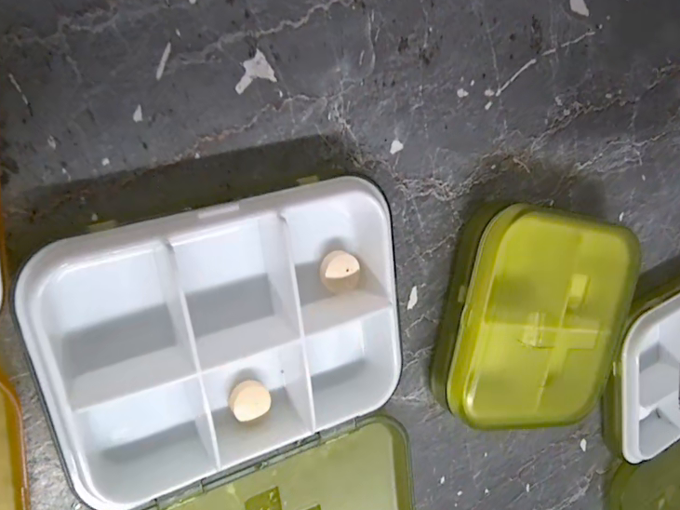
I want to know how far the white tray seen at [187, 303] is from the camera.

About 6 in

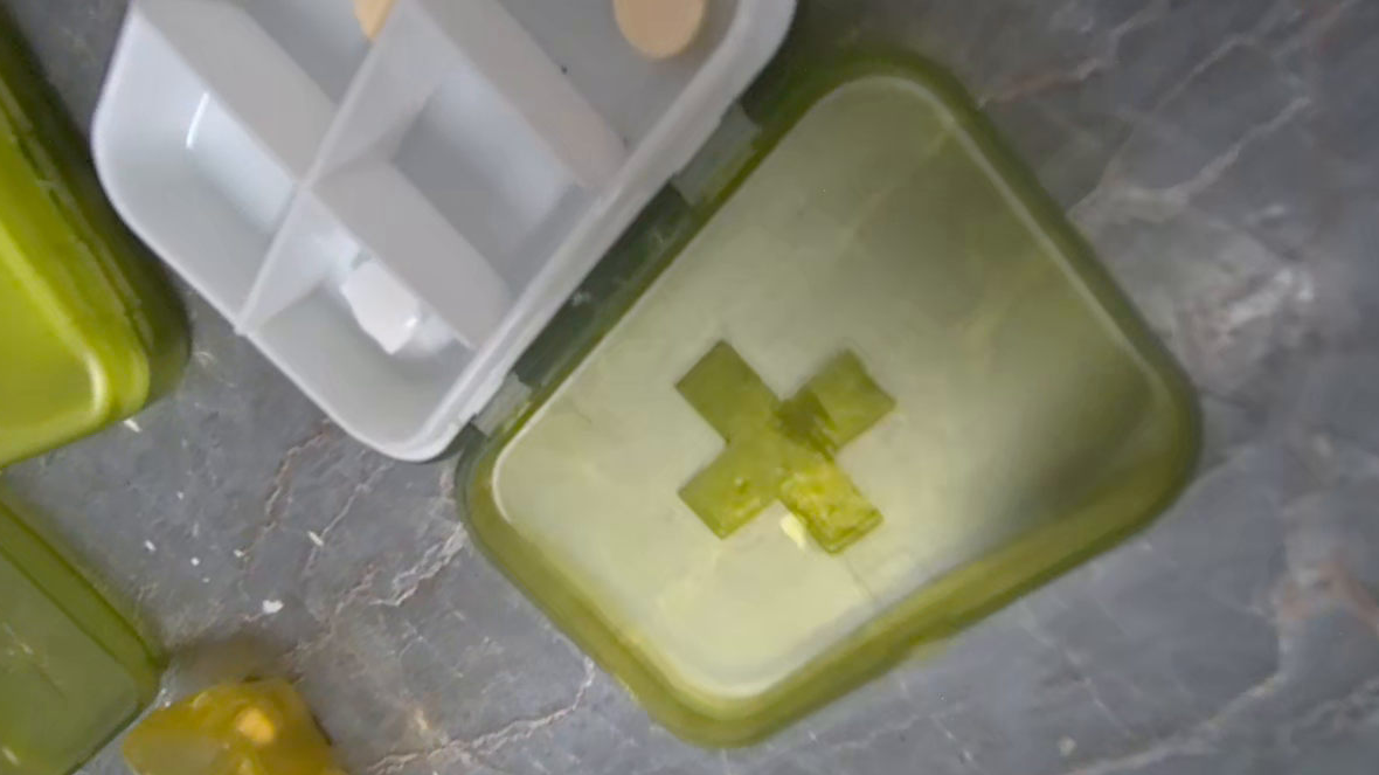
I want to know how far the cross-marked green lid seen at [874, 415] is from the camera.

About 5 in

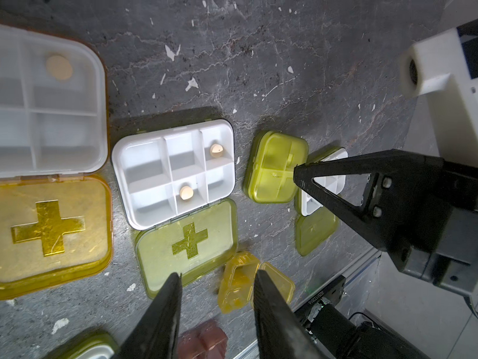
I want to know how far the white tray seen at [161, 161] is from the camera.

About 6 in

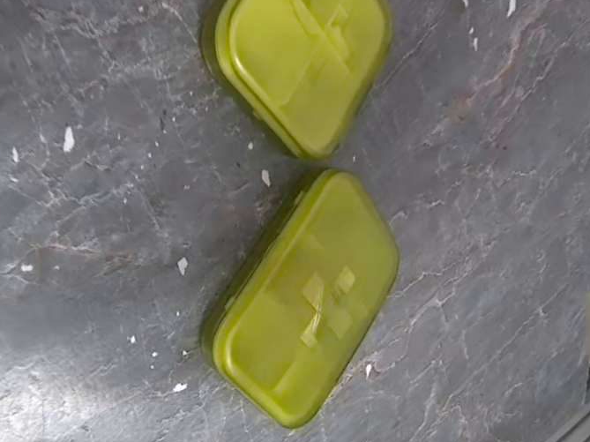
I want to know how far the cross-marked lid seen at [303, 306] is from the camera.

About 10 in

